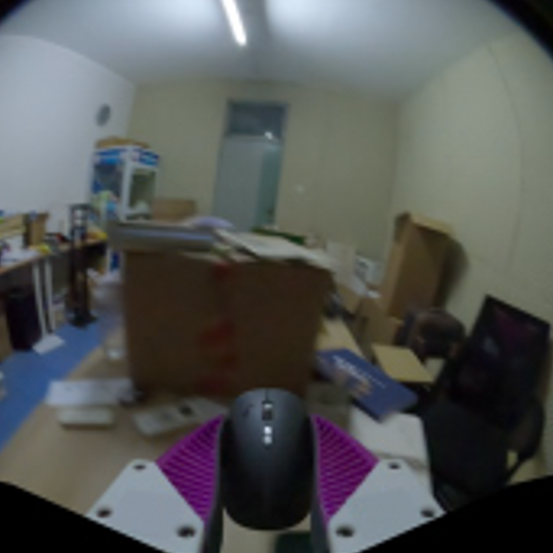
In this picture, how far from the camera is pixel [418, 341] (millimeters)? Roughly 1615 mm.
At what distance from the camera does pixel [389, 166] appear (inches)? That's 137.2 in.
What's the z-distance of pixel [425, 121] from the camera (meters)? 2.500 m or so.
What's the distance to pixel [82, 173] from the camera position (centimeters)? The camera is 271.2 cm from pixel [82, 173].
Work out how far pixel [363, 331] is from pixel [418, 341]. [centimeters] Around 88.9 cm.
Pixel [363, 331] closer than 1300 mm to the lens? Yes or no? no
